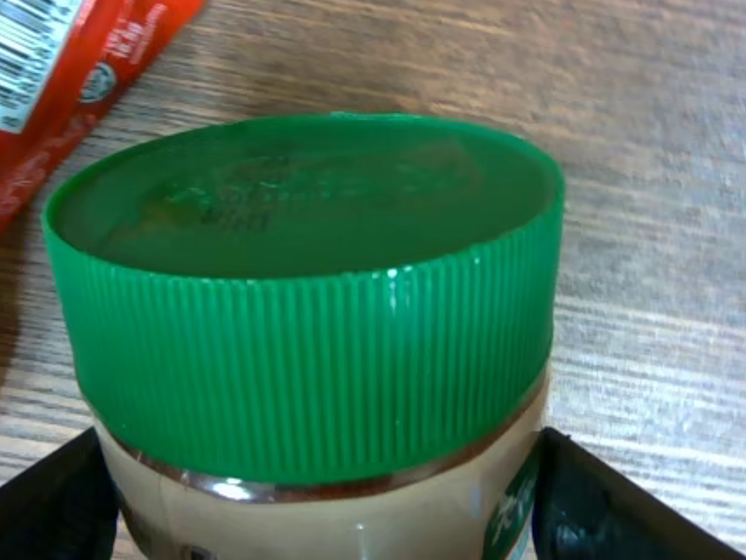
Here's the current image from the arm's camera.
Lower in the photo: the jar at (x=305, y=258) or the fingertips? the fingertips
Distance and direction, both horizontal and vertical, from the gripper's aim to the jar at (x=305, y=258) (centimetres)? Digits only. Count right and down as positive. -0.2, -4.7
